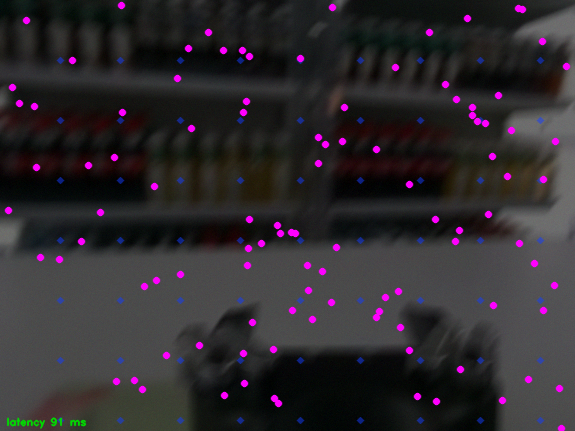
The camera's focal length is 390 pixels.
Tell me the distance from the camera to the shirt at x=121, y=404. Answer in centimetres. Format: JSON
{"result_cm": 31.8}
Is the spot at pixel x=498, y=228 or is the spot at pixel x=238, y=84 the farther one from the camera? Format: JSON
{"result": "spot at pixel x=498, y=228"}
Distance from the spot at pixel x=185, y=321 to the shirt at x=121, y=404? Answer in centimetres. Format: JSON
{"result_cm": 12.8}
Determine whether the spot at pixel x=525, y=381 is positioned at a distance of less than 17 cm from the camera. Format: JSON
{"result": false}
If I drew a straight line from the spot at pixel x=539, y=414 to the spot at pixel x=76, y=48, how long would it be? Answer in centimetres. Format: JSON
{"result_cm": 123.6}
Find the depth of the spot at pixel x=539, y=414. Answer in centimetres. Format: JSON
{"result_cm": 31.7}
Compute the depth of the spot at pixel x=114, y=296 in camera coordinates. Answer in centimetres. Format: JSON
{"result_cm": 48.5}
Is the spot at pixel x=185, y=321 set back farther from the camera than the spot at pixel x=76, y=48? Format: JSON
{"result": false}
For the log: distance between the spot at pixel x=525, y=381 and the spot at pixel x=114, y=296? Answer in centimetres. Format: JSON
{"result_cm": 46.5}
